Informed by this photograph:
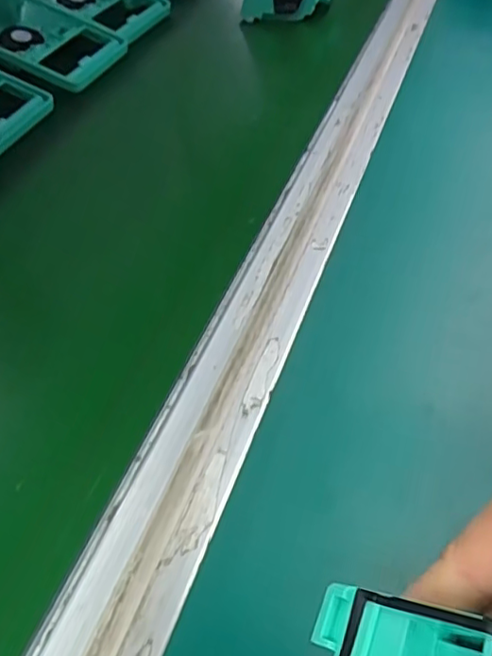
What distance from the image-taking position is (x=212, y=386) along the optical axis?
240mm

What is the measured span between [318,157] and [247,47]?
0.829ft

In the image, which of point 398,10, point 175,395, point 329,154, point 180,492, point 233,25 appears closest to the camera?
point 180,492

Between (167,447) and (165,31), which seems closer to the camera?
(167,447)

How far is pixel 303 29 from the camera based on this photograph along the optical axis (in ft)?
1.609

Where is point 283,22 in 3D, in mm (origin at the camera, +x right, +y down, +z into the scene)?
(33, -266, 487)

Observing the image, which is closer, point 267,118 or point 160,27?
point 160,27

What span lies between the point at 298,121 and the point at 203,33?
0.130 m

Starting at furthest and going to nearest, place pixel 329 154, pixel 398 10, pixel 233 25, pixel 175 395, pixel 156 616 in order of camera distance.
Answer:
pixel 233 25
pixel 398 10
pixel 329 154
pixel 175 395
pixel 156 616

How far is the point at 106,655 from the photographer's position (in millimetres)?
179

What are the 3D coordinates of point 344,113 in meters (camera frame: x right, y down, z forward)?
(0.065, -0.142, 0.370)

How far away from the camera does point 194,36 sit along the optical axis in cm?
54.3

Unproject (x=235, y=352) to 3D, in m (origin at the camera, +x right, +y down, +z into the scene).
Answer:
(-0.004, 0.011, 0.249)

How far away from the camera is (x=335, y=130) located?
1.162 feet

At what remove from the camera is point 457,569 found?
132mm

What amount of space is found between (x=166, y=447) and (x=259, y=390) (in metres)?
0.044

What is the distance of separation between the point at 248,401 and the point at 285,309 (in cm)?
5.2

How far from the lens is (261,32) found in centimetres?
50.8

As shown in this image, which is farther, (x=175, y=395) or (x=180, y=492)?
(x=175, y=395)

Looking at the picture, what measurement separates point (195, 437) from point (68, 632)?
0.249 feet

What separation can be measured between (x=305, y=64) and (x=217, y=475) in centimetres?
44.5

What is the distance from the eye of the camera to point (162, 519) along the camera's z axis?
20.4cm

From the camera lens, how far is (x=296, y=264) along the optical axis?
0.925 ft
